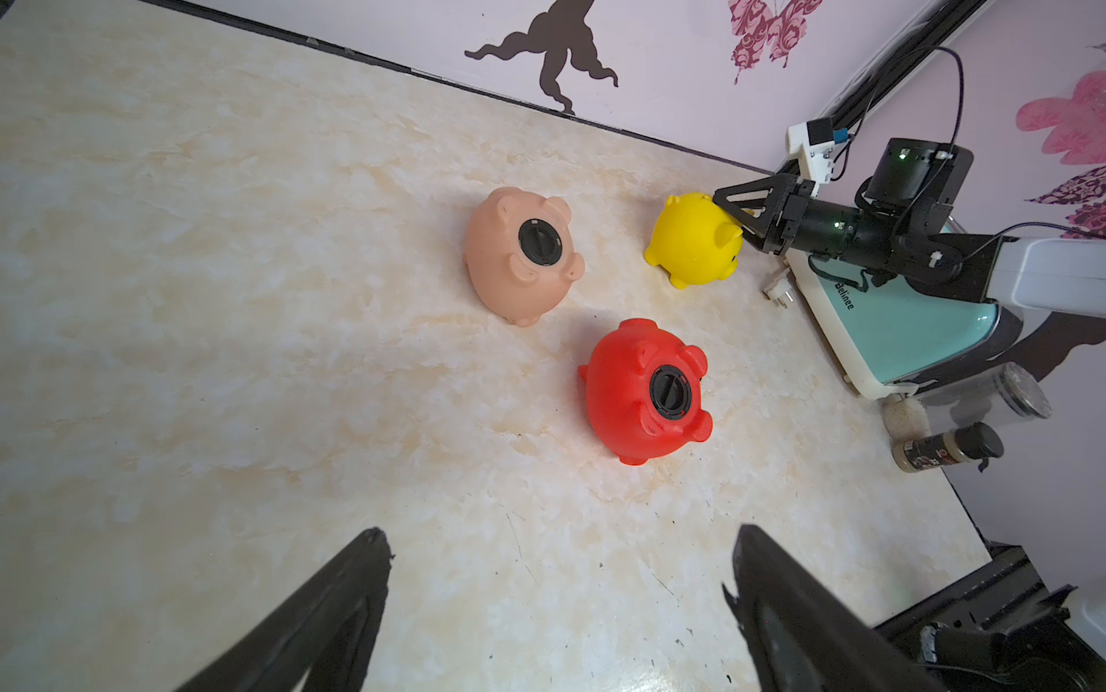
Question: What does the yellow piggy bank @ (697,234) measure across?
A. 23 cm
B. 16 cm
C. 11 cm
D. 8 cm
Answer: C.

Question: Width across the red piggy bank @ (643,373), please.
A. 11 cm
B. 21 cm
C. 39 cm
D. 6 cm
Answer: A.

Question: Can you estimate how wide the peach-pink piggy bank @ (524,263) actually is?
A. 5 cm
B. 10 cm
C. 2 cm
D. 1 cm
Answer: B.

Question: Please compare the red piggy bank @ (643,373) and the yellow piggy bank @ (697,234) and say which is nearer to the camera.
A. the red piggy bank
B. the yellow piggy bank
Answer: A.

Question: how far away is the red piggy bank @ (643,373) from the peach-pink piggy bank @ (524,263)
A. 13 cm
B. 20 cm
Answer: A.

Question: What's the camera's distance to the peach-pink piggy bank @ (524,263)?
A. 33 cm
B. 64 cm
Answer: A.

